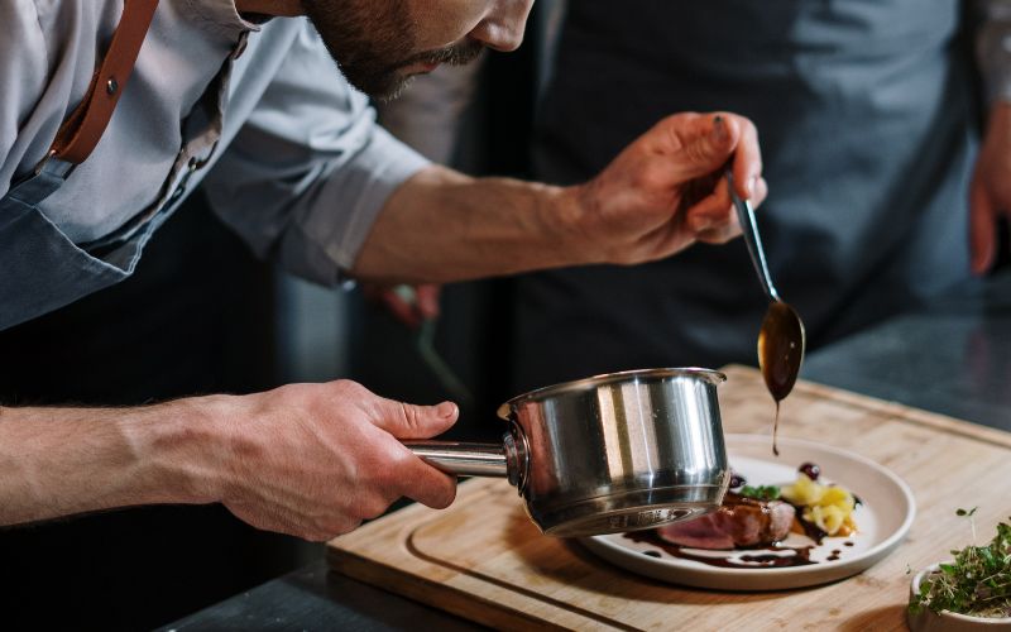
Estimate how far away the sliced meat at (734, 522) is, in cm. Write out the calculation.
Opposite edges: (656, 529), (795, 517)
Physical size ≈ 14.0 cm
Size in the image = √((795 - 656)² + (529 - 517)²) = 140 px
Focal length ≈ 1290 px
Distance = focal length · physical size / size in the image = 1290 · 14.0 / 140 = 129.0 cm
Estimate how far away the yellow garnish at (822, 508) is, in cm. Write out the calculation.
Opposite edges: (785, 486), (854, 530)
Physical size ≈ 8.7 cm
Size in the image = √((854 - 785)² + (530 - 486)²) = 82 px
Distance = focal length · physical size / size in the image = 1290 · 8.7 / 82 = 136.9 cm
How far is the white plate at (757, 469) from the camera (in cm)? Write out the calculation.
Opposite edges: (581, 540), (903, 540)
Physical size ≈ 33.4 cm
Size in the image = 903 - 581 = 322 px
Distance = focal length · physical size / size in the image = 1290 · 33.4 / 322 = 133.8 cm
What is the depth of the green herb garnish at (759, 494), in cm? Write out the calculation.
Opposite edges: (738, 492), (780, 492)
Physical size ≈ 4.4 cm
Size in the image = 780 - 738 = 42 px
Distance = focal length · physical size / size in the image = 1290 · 4.4 / 42 = 135.1 cm
